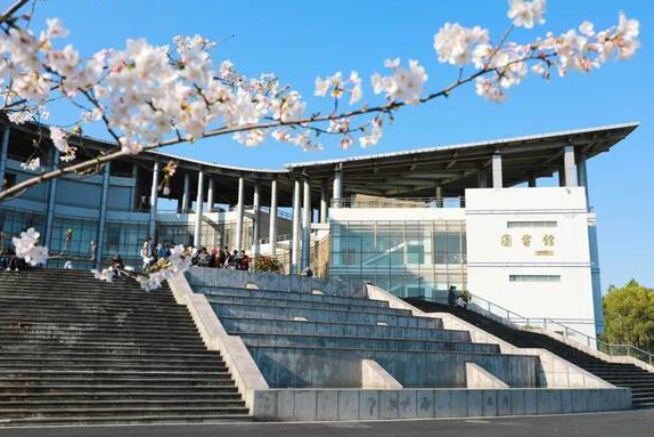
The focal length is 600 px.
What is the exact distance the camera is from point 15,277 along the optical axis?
69.8ft

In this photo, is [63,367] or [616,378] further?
[616,378]

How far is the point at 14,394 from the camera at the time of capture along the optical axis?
12.5 m

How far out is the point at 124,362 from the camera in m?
15.1

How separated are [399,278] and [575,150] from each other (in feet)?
52.3

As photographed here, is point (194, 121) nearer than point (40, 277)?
Yes

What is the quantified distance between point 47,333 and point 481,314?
25.0 metres

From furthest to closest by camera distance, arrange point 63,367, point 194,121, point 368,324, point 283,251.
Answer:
point 283,251 > point 368,324 > point 63,367 > point 194,121

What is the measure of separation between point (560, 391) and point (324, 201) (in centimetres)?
3466

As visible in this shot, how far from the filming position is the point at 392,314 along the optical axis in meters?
24.4

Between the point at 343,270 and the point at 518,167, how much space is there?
17.5 metres

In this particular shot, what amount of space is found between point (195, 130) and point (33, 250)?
5.22 feet

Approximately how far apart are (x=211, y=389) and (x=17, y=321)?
6.40 meters

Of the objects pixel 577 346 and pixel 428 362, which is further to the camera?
pixel 577 346

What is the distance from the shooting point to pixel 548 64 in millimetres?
3984

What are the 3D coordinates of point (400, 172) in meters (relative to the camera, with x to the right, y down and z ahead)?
(5.92, -3.68, 48.70)

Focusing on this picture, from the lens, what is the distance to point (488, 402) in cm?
1603

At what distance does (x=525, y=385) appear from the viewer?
831 inches

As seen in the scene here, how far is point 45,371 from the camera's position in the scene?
1376cm

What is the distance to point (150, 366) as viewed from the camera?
15175mm

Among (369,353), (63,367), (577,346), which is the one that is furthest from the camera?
(577,346)

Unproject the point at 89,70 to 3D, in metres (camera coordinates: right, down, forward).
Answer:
(-1.32, -0.82, 3.34)

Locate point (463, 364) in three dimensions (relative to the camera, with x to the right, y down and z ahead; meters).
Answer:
(4.39, 4.71, 19.56)
